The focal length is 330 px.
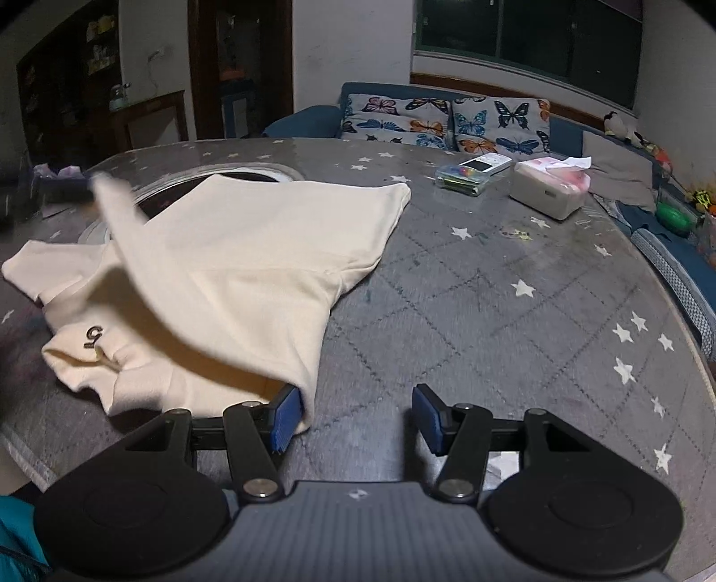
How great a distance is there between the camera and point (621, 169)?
1469mm

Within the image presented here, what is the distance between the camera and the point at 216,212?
34.1 cm

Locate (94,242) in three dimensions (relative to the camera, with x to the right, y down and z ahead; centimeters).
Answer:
(-33.2, -8.5, 31.7)

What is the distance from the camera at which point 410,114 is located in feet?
5.460

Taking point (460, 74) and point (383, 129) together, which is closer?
point (383, 129)

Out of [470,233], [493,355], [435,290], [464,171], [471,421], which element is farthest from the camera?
[464,171]

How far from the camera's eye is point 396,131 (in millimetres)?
1655

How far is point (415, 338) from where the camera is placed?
0.211 meters

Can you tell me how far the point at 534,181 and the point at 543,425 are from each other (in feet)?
1.306

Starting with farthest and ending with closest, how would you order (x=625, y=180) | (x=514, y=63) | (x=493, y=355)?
(x=514, y=63)
(x=625, y=180)
(x=493, y=355)

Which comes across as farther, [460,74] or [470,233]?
[460,74]

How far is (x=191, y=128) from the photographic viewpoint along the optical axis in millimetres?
2152

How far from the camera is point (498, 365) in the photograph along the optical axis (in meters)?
0.194

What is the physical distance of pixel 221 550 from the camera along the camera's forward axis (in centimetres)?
3.9

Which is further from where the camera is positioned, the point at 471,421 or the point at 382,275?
the point at 382,275

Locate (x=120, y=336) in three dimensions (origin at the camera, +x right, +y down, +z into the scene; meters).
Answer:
(-0.158, 0.018, 0.181)

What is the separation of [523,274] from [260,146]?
0.542 m

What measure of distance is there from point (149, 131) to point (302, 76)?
1.425 metres

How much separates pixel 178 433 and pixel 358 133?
1.875m

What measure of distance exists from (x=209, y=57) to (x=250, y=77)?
136.7cm

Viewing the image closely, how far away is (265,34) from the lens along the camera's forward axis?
2767 mm

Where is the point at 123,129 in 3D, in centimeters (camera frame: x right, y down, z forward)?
(-153.3, -117.9, 153.8)

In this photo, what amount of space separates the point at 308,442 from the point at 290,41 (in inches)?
95.07
